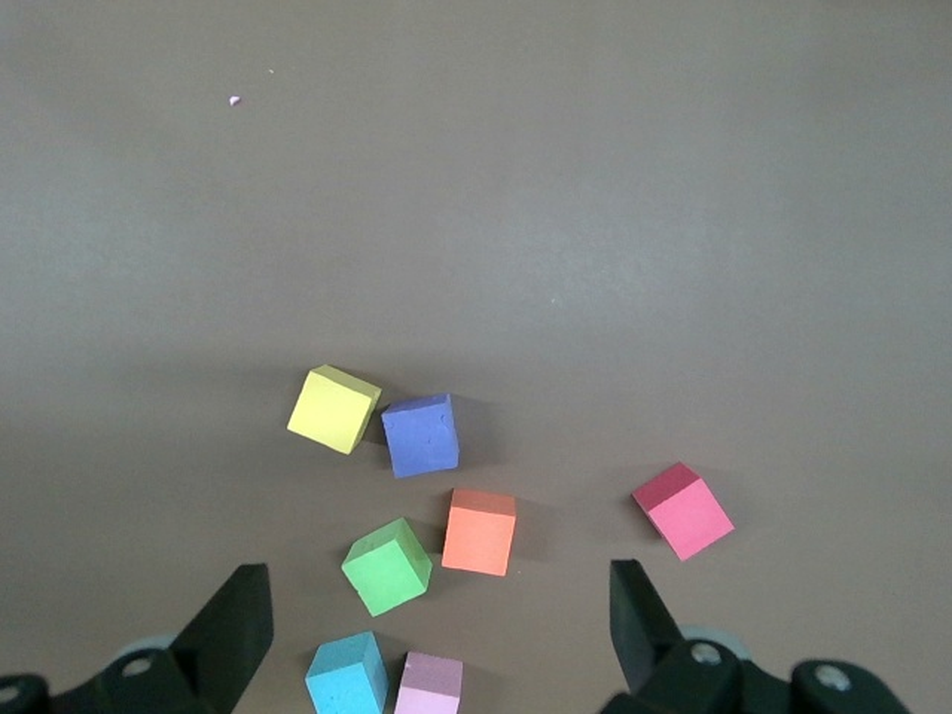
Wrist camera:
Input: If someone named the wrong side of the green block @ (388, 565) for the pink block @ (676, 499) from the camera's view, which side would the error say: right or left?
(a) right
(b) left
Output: (b)
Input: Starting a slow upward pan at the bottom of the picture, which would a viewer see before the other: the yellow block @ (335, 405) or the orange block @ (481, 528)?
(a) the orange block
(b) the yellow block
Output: (a)
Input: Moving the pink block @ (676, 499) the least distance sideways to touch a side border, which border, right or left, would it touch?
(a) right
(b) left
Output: (a)
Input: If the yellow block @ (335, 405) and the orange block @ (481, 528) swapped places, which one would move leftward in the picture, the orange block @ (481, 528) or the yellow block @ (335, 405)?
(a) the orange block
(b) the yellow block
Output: (a)
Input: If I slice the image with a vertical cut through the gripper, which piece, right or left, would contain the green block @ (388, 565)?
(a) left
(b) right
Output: (a)
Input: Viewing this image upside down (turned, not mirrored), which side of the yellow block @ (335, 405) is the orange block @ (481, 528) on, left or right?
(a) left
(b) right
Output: (a)
